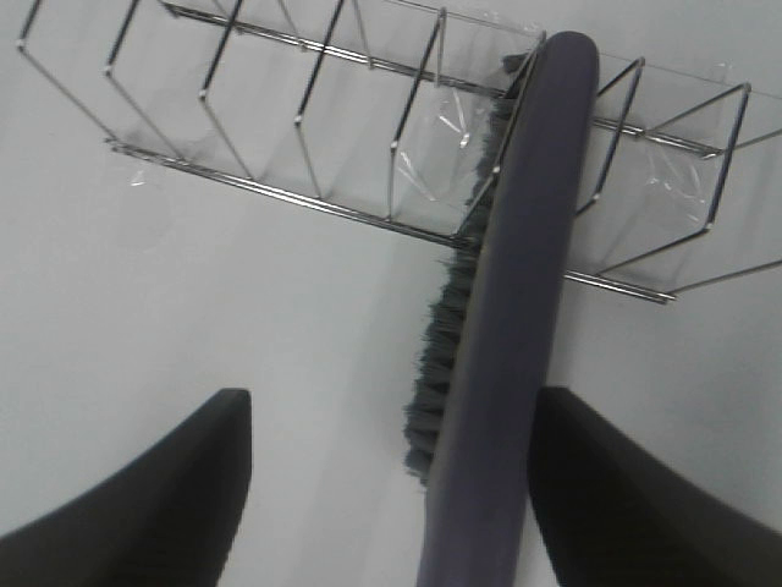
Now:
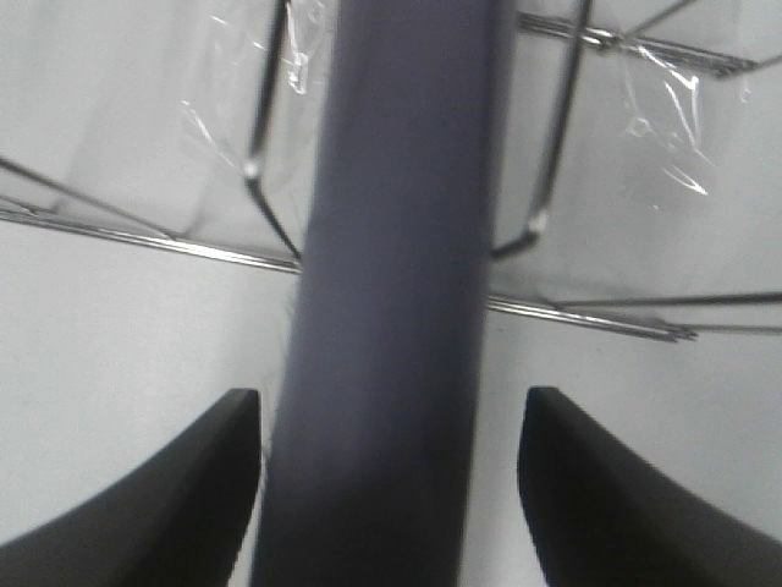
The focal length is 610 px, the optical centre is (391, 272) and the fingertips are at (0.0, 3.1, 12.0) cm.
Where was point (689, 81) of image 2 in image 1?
[685, 158]
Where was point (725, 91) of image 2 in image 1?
[705, 165]
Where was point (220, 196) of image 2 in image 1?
[413, 201]
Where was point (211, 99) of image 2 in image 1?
[415, 148]
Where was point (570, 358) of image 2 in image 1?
[603, 309]
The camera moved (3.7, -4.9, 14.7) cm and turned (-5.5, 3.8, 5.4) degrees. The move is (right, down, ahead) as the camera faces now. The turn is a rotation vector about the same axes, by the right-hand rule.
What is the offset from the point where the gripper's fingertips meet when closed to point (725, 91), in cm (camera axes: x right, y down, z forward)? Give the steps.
In image 1: (705, 165)
Lens distortion: small
Corrected for the turn = (705, 165) rotated by (5.5, -3.8, -5.4) degrees = (648, 81)
Parallax in x = 648 − 725 = -77 px
Pixels from centre = 648 − 391 = 257 px
Depth = (focal length × move right − pixels from centre × move ahead) ÷ parallax = (610 × 3.7 − 257 × 14.7) ÷ (-77) = (2257 − 3777.9) ÷ (-77) = -1520.9 ÷ (-77) = 19.8 cm
Right of the camera = (x − centre x) × depth ÷ focal length = (725 − 391) × 19.8 ÷ 610 = 10.8 cm
Down from the camera = (y − centre y) × depth ÷ focal length = (91 − 272) × 19.8 ÷ 610 = -5.9 cm
Offset = (right, down, depth) − fingertips = (10.8, -5.9, 19.8) − (0.0, 3.1, 12.0) = (10.8, -9.0, 7.8) cm
Between the fingers? no
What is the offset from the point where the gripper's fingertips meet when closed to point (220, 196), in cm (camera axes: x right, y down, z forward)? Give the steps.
In image 1: (413, 201)
Lens distortion: small
Corrected for the turn = (413, 201) rotated by (5.5, -3.8, -5.4) degrees = (363, 141)
Parallax in x = 363 − 220 = 143 px
Pixels from centre = 363 − 391 = -28 px
Depth = (focal length × move right − pixels from centre × move ahead) ÷ parallax = (610 × 3.7 − (-28) × 14.7) ÷ 143 = (2257 − (-411.6)) ÷ 143 = 2668.6 ÷ 143 = 18.7 cm
Right of the camera = (x − centre x) × depth ÷ focal length = (220 − 391) × 18.7 ÷ 610 = -5.2 cm
Down from the camera = (y − centre y) × depth ÷ focal length = (196 − 272) × 18.7 ÷ 610 = -2.3 cm
Offset = (right, down, depth) − fingertips = (-5.2, -2.3, 18.7) − (0.0, 3.1, 12.0) = (-5.2, -5.4, 6.7) cm
Between the fingers? no
